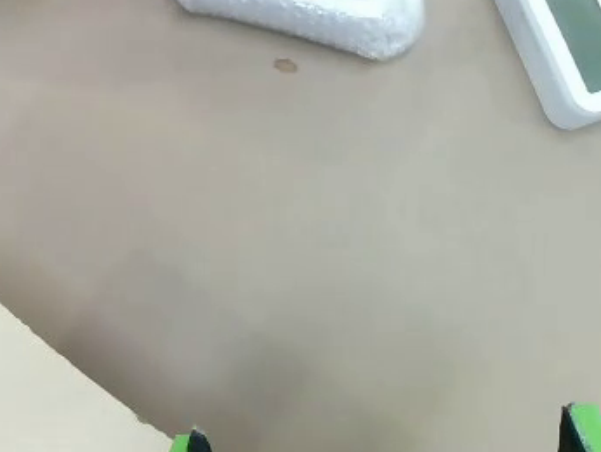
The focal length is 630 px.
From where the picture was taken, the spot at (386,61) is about 43 cm away.
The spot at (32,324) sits 41 cm from the camera.
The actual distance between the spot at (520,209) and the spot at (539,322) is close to 8 cm.
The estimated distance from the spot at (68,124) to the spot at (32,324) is 14 cm.
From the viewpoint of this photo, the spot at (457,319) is 41 cm away.
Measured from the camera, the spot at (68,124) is 42 cm away.
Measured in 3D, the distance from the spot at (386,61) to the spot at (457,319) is 18 cm.
